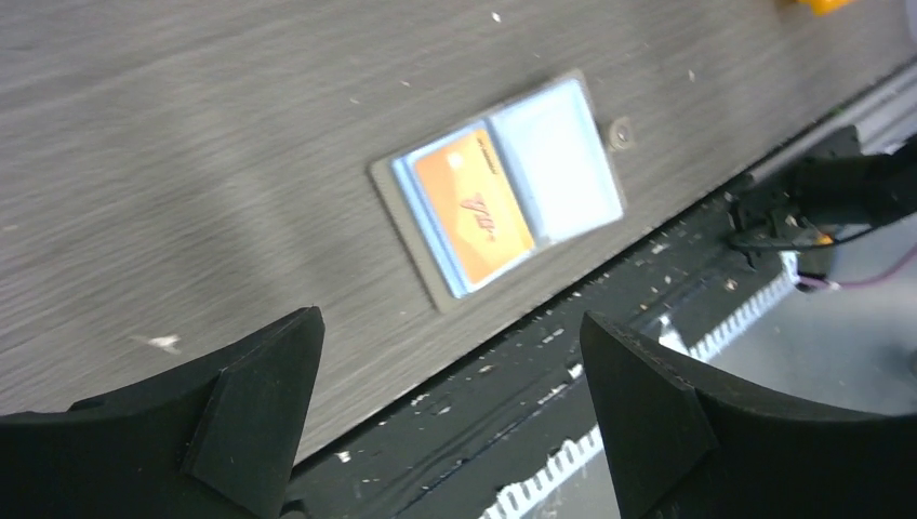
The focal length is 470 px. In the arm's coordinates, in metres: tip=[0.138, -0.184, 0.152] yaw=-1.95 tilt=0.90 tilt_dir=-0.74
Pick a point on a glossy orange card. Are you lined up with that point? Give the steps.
Glossy orange card: at (460, 172)
Spot straight below the gripper: (353, 281)
Gap right in the image ≈ 0.063 m
Gap up in the image ≈ 0.066 m
Image right, in the arm's axes = (cos(yaw), sin(yaw)) = (cos(-1.95), sin(-1.95)) = (-0.370, -0.929)
Image up, in the arm's axes = (-sin(yaw), cos(yaw)) = (0.929, -0.370)
Move = gap right × image right + gap up × image up = 0.063 × (-0.370, -0.929) + 0.066 × (0.929, -0.370) = (0.038, -0.083) m
New position = tip + move = (0.138, -0.184) + (0.038, -0.083) = (0.176, -0.267) m
Distance to move = √(0.038² + (-0.083)²) = 0.091 m
Lined up (within 0.02 m)? 0.091 ≥ 0.02, so no
